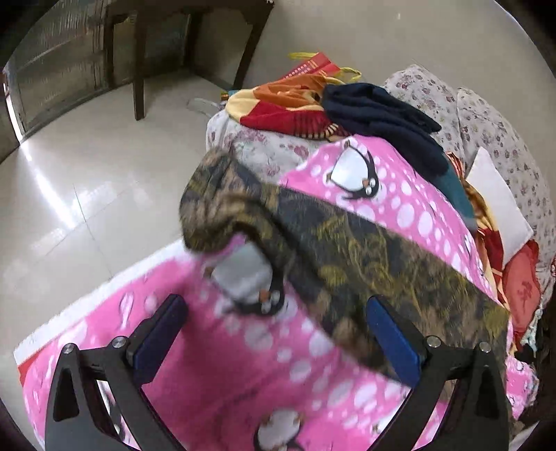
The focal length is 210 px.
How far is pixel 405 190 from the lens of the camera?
17.2 cm

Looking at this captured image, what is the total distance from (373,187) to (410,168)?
0.163 meters

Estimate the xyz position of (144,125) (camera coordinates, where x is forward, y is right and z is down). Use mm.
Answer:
(945, -762, -625)

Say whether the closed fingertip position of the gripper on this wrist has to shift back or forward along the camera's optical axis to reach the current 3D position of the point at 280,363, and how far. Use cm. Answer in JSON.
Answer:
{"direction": "back", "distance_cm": 2.1}

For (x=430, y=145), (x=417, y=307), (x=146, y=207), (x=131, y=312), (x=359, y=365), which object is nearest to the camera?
(x=131, y=312)

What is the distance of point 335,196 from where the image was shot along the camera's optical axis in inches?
7.31

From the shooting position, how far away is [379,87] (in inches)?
12.49

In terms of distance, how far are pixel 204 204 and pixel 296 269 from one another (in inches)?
2.77

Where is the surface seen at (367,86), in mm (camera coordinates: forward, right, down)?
(320, 180, -290)

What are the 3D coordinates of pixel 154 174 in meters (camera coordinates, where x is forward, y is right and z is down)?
(0.831, -0.555, -0.265)

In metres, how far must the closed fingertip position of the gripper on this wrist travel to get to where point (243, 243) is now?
0.035

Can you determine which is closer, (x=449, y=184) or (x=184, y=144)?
(x=449, y=184)

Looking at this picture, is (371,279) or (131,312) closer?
(131,312)

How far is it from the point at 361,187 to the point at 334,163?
0.035 m

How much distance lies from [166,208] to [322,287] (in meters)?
0.814

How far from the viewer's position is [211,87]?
1338 mm

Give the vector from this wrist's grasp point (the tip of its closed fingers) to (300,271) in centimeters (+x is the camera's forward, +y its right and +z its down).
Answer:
(0.7, 1.6, -1.0)

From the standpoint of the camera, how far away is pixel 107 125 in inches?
33.86

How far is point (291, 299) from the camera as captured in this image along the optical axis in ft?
0.425

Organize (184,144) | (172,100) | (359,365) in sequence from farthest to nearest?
(172,100)
(184,144)
(359,365)

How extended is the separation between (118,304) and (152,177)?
910 mm

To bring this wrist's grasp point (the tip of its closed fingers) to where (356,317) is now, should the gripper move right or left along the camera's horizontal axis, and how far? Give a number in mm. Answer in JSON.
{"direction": "right", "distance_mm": 54}

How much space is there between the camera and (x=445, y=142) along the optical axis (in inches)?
19.60

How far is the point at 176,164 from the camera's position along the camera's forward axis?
2.944 ft

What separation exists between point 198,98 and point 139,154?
609 millimetres

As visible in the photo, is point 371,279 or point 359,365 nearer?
point 359,365

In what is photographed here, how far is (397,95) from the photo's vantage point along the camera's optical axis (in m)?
0.542
